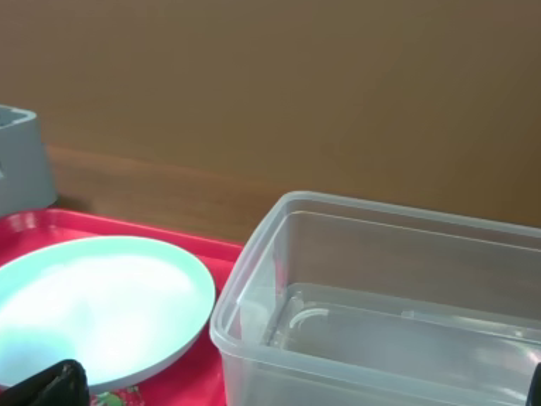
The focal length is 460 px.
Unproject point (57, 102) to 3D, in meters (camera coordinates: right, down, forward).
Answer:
(-0.306, -0.144, 0.690)

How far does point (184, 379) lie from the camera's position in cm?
31.5

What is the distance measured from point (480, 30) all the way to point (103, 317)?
18.89 inches

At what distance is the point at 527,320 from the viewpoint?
1.197 ft

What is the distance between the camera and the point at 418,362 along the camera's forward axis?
1.113ft

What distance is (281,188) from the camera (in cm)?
62.3

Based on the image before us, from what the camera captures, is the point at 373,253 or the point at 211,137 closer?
the point at 373,253

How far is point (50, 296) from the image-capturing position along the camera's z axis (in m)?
0.389

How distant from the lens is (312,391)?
8.76 inches

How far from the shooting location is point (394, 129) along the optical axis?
1.871 feet

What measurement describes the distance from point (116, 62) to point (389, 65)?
14.20 inches

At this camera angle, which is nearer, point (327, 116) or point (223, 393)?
point (223, 393)

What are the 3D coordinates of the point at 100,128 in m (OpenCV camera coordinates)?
(-0.243, -0.108, 0.686)

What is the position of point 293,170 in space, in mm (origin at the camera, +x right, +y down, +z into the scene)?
(32, -44, 632)

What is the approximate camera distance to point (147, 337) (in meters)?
0.349

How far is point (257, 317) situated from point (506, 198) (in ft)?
1.357

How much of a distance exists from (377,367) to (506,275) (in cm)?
12.7

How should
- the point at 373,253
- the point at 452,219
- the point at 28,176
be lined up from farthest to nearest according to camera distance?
the point at 28,176
the point at 373,253
the point at 452,219

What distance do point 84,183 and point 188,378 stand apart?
368 mm

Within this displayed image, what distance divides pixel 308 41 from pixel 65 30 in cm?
33.1

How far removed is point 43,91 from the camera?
686 mm

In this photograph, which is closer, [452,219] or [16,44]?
[452,219]

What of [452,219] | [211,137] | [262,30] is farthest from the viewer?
[211,137]
